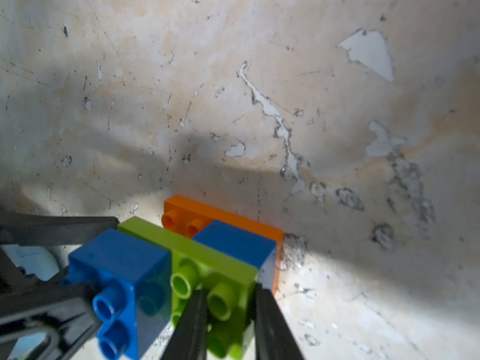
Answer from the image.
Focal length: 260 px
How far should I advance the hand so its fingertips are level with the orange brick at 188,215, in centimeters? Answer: Still 3.6 cm.
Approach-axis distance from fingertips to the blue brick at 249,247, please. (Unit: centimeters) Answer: Still 1.0 cm.
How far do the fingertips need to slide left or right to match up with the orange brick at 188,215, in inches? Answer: Roughly 0.7 in left for the orange brick at 188,215.
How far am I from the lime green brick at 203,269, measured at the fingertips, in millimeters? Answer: About 19 mm.
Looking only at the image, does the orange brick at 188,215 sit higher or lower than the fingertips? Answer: In the image, the orange brick at 188,215 appears higher than the fingertips.
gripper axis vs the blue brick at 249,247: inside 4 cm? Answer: Yes
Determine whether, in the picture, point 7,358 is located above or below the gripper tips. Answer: In the picture, point 7,358 is below the gripper tips.
